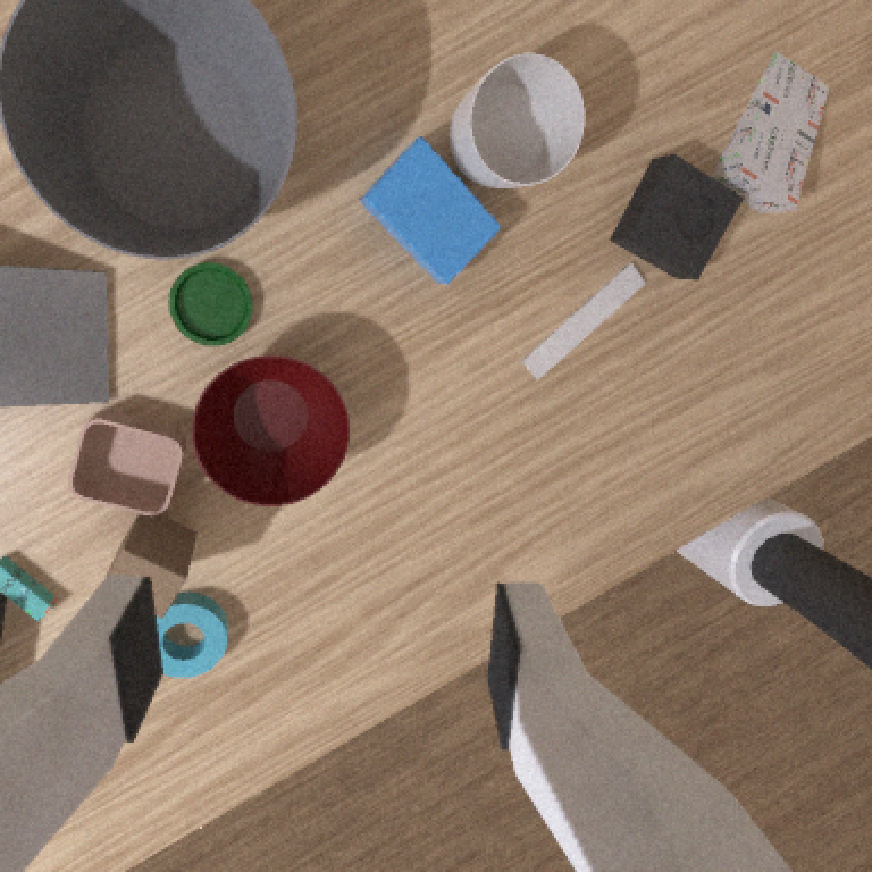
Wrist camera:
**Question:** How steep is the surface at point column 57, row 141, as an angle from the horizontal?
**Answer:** 75°

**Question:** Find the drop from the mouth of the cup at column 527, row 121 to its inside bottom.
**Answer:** 5 cm

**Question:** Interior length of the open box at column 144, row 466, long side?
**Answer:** 6 cm

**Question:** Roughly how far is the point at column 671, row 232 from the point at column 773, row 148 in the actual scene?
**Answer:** 10 cm

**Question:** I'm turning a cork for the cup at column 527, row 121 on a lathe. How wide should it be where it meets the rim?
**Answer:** 7 cm

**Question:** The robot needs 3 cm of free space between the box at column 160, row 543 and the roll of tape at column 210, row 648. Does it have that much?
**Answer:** no

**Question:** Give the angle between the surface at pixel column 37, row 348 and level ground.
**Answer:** 23°

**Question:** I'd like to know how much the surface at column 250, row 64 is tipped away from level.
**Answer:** 74°

